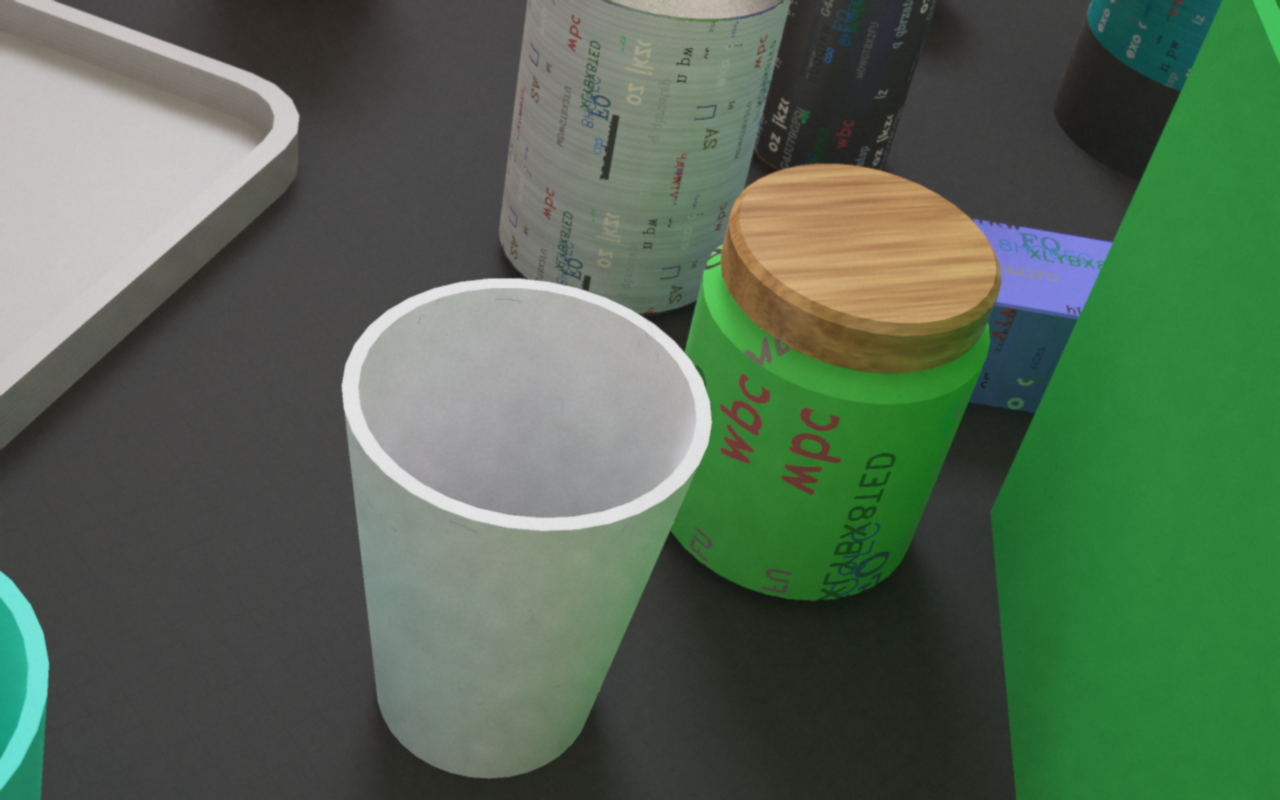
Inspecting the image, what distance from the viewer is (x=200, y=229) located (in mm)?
455

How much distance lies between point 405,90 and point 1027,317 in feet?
0.787

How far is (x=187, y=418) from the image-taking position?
0.417 metres

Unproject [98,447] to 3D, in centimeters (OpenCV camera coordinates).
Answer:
(-14.2, 1.2, 40.4)

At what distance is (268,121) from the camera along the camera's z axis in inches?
20.07

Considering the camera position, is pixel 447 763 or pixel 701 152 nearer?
pixel 447 763

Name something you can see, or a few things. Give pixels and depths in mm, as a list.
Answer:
- jar (831, 375): 350 mm

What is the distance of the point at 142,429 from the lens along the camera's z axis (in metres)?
0.411

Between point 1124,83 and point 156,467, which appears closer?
point 156,467

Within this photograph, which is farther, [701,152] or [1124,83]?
[1124,83]

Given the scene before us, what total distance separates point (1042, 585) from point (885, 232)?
96mm

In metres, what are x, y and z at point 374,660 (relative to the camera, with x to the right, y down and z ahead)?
(-0.059, 0.058, 0.345)

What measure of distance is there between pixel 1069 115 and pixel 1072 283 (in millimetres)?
168

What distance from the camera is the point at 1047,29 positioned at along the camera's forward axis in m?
0.675

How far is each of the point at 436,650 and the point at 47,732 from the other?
95mm

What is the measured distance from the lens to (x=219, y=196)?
1.521 ft

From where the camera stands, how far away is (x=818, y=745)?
1.215 ft

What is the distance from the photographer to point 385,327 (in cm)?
31.2
